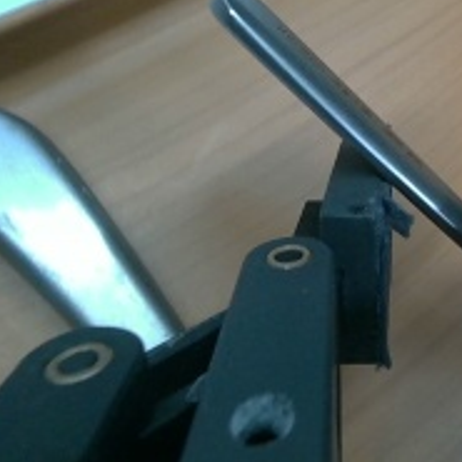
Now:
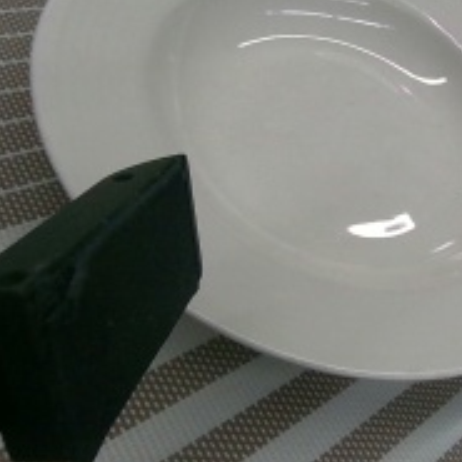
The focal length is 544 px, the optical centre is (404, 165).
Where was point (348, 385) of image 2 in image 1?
out of view
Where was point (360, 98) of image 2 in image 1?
out of view
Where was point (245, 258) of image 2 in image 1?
out of view
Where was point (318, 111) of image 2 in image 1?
out of view
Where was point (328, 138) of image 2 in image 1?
out of view
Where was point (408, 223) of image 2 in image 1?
out of view
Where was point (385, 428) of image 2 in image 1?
out of view
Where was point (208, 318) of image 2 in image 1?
out of view
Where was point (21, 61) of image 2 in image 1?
out of view
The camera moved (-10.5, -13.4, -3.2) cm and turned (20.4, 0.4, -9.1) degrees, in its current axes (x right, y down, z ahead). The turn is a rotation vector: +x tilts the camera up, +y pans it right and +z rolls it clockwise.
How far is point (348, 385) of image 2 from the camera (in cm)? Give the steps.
Match in image 1: out of view, so can't triangulate
Estimated depth ≈ 17.2 cm
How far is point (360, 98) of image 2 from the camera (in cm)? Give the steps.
Match in image 1: out of view, so can't triangulate
Estimated depth ≈ 24.5 cm
